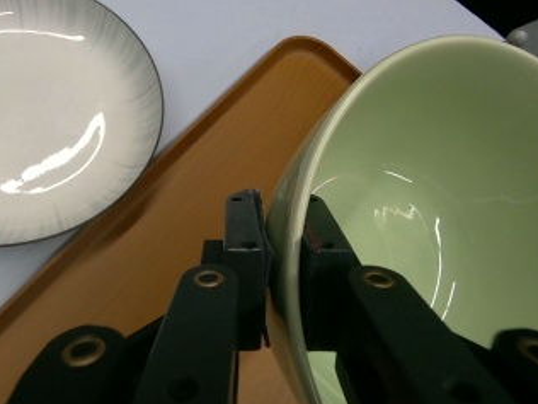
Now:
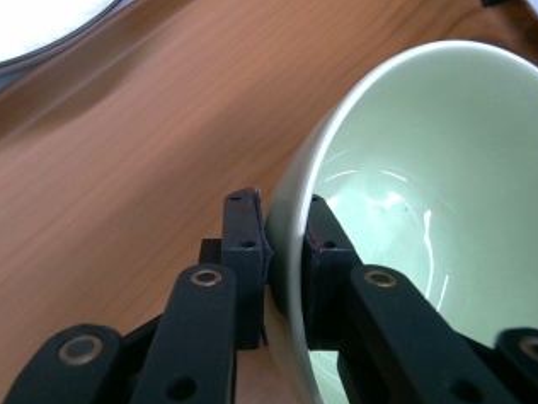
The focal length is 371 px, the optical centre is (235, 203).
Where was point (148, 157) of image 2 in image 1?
[163, 256]
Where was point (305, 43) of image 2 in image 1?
[256, 166]
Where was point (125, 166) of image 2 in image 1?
[149, 263]
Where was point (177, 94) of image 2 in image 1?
[177, 214]
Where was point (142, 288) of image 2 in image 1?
hidden
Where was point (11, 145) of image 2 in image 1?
[84, 260]
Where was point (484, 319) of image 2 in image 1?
hidden
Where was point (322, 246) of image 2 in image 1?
on the gripper
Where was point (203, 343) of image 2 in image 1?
on the gripper
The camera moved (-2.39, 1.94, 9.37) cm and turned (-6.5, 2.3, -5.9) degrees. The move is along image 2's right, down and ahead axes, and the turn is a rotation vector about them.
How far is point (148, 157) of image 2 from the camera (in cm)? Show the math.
Match in image 1: (163, 256)
Lens distortion: small
With the camera's turn undone = (163, 256) rotated by (6.5, -2.3, 5.9) degrees = (145, 205)
Disparity in y = 205 − 157 = 48 px
Pixels from centre = 205 − 203 = 2 px
Depth = (focal length × move down − pixels from centre × move ahead) ÷ disparity = (371 × 1.94 − 2 × 9.37) ÷ 48 = (719.74 − 18.74) ÷ 48 = 701 ÷ 48 = 14.6 cm
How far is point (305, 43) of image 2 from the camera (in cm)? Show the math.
Match in image 1: (256, 166)
Lens distortion: small
With the camera's turn undone = (256, 166) rotated by (6.5, -2.3, 5.9) degrees = (247, 125)
Disparity in y = 125 − 43 = 82 px
Pixels from centre = 125 − 203 = -78 px
Depth = (focal length × move down − pixels from centre × move ahead) ÷ disparity = (371 × 1.94 − (-78) × 9.37) ÷ 82 = (719.74 − (-730.86)) ÷ 82 = 1450.6 ÷ 82 = 17.7 cm
